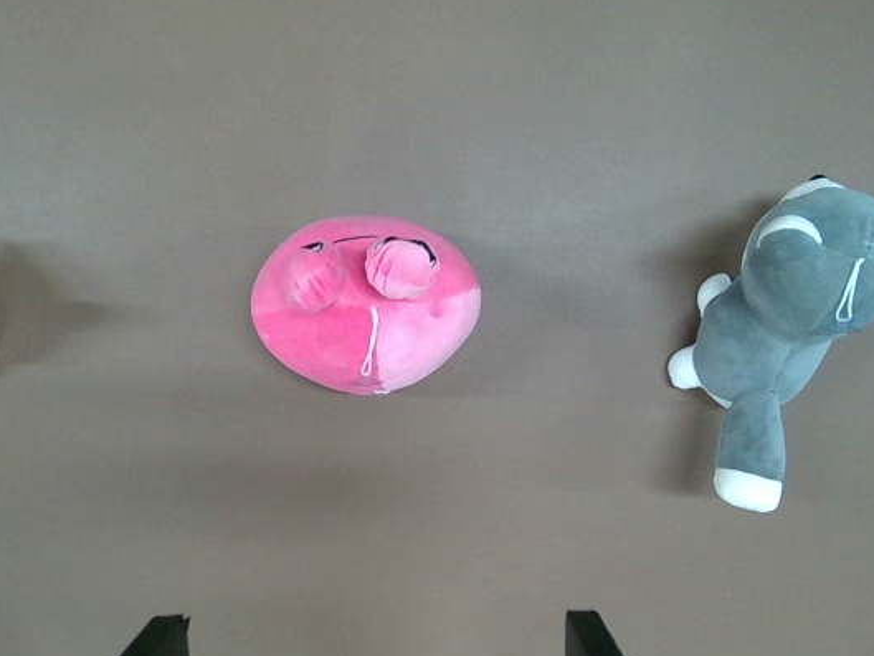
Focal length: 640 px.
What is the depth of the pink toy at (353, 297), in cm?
51.2
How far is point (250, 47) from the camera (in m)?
0.58
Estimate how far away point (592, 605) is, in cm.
65.8
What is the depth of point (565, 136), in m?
0.59
